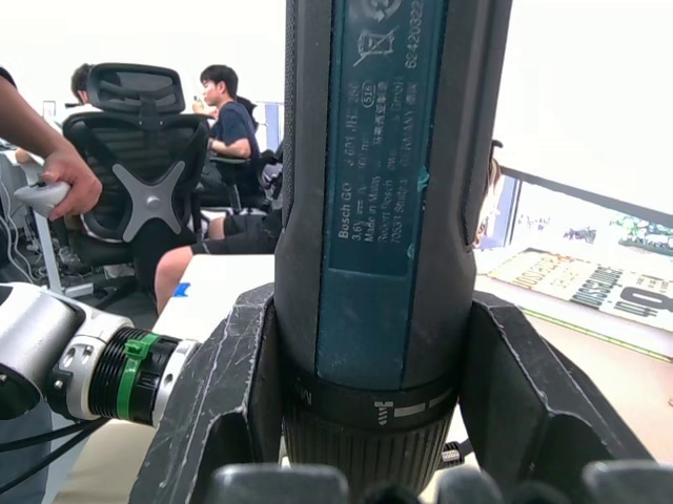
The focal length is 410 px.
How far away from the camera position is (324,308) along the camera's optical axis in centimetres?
6.9

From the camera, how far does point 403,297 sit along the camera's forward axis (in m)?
0.066

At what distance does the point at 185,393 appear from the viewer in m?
0.060

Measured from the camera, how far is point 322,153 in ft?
0.207

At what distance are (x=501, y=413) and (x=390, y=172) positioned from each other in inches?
1.66

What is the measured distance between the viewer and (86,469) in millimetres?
285

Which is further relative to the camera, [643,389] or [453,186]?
[643,389]

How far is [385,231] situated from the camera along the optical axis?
0.063 meters

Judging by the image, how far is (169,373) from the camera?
24.7 centimetres

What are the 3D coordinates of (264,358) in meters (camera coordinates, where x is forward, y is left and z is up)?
(0.067, 0.012, -0.017)

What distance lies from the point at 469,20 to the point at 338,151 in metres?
0.025

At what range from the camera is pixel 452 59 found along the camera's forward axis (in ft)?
0.189

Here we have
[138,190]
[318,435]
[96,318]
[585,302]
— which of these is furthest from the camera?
[138,190]

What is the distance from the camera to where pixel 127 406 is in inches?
9.56

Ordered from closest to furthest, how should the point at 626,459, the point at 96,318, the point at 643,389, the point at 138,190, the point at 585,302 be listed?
1. the point at 626,459
2. the point at 96,318
3. the point at 643,389
4. the point at 585,302
5. the point at 138,190

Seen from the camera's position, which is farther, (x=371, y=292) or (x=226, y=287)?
(x=226, y=287)

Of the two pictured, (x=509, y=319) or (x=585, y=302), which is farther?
(x=585, y=302)

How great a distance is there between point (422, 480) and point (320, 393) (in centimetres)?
3.2

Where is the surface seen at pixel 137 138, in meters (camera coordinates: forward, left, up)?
(1.362, 0.663, 0.371)

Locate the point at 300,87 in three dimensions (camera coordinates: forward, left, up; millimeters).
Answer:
(63, 6, 25)

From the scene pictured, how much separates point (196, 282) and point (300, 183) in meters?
0.524

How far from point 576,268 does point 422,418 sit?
1.917 ft

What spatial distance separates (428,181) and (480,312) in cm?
2.8
